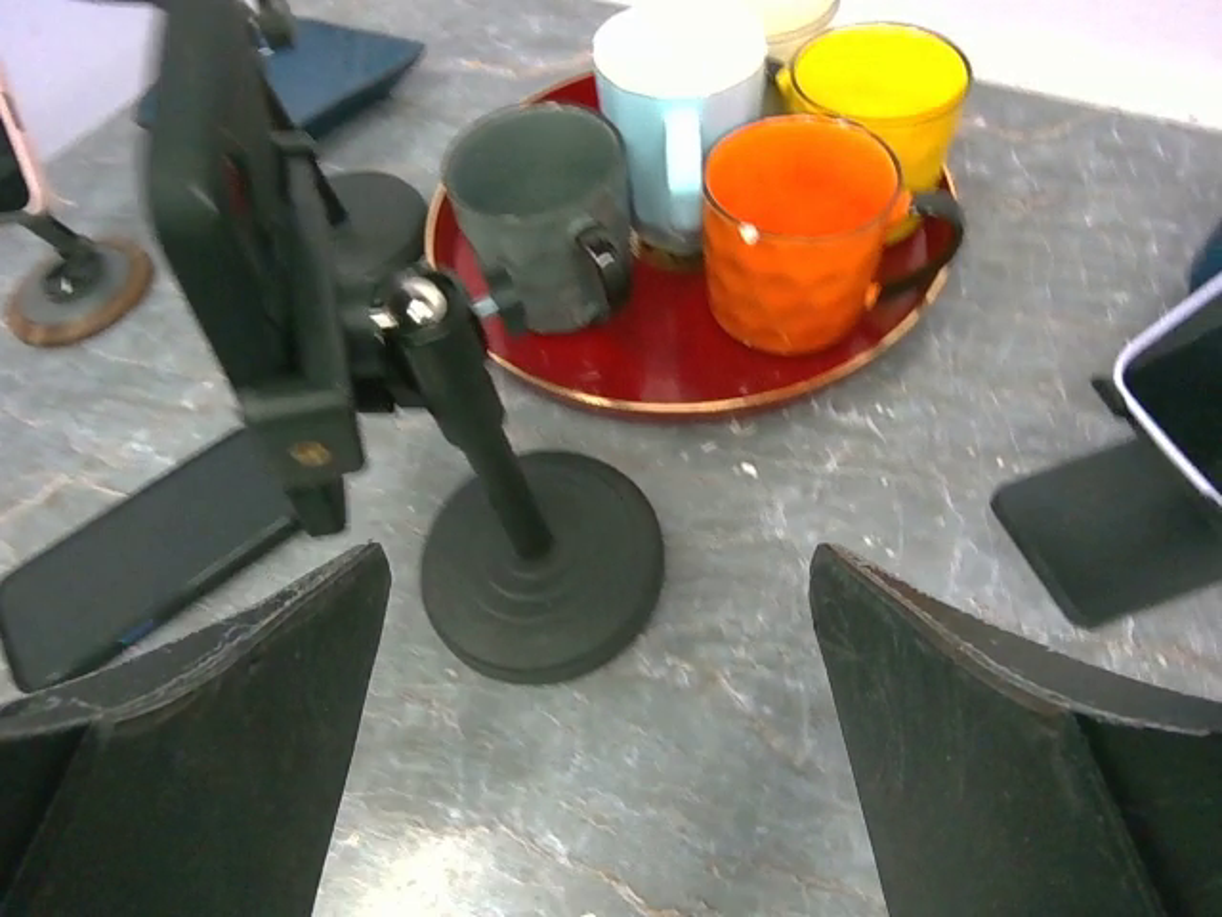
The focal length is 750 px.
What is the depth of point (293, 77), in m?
0.568
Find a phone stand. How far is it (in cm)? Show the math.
Position in the image: (1114, 533)
Edge pixels: (1085, 457), (1141, 610)
Span in the image = sqrt((1141 - 1085)**2 + (610 - 457)**2) = 163 px
Real span ~ 7.2 cm
Depth = focal length * real span / span in the image = 750 * 7.2 / 163 = 33.1 cm
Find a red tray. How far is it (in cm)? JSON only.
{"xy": [659, 362], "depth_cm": 39.9}
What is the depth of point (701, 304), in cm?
41.7
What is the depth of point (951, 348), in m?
0.388
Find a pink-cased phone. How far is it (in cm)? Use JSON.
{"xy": [35, 186], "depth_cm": 41.1}
